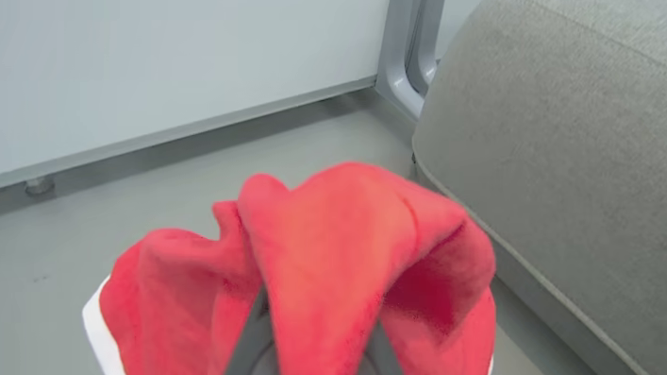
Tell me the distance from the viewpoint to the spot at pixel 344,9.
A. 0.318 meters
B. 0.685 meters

B. 0.685 meters

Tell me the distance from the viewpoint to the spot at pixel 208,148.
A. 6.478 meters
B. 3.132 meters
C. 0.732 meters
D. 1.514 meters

C. 0.732 meters

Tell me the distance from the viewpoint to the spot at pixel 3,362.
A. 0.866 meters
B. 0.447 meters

B. 0.447 meters

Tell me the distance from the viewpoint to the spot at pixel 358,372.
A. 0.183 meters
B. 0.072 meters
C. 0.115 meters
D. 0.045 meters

B. 0.072 meters

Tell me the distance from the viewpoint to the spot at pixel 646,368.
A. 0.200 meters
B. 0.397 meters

B. 0.397 meters

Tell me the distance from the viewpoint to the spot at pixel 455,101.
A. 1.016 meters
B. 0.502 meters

B. 0.502 meters

